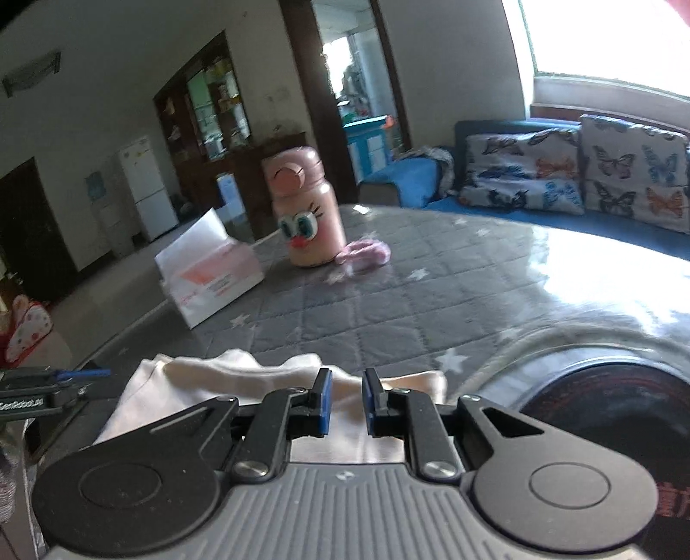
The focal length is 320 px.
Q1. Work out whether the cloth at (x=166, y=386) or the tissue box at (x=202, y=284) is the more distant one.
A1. the tissue box

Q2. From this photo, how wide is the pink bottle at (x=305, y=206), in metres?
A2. 0.08m

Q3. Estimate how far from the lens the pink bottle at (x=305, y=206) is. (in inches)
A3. 15in

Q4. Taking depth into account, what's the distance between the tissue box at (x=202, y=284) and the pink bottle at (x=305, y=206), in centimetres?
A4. 16cm

